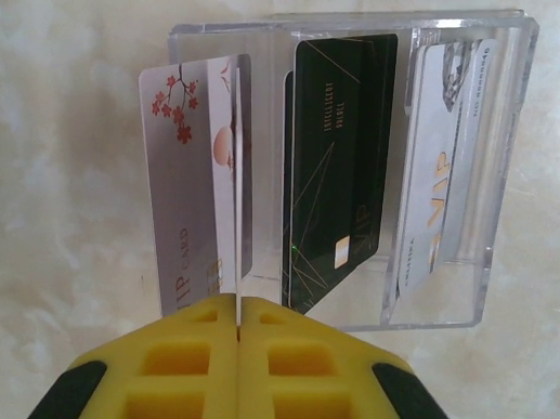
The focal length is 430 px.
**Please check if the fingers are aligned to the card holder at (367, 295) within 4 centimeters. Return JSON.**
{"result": false}

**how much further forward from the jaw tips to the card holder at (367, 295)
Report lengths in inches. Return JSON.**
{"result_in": 3.4}

